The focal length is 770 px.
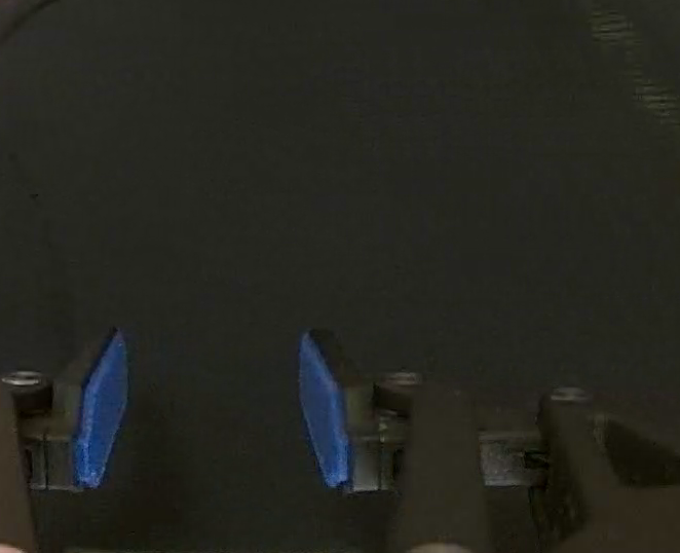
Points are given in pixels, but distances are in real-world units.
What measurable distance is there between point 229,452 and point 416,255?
7.3cm

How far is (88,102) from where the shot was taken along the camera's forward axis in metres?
0.230

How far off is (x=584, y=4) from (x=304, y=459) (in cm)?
17.0

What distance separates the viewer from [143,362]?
0.201 metres

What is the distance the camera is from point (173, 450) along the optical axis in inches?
7.54

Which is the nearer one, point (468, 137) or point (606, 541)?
point (606, 541)

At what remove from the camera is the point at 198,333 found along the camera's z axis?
205 millimetres

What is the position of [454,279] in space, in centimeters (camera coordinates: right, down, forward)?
(3.1, 0.1, 20.9)

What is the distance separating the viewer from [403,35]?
23.5cm

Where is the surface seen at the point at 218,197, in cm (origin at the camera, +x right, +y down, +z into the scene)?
(-3.5, -2.3, 21.9)

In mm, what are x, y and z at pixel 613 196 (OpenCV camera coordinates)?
(81, -21, 214)

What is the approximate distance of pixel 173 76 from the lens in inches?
9.20

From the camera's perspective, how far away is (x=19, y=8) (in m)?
0.240

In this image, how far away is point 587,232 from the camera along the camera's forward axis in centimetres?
21.1

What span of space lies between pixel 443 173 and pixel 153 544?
129mm

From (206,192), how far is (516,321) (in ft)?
0.314

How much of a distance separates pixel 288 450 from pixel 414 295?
53mm

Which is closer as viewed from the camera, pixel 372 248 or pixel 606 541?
pixel 606 541

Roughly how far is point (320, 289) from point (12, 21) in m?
0.145

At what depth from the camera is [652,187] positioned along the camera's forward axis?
0.213 m
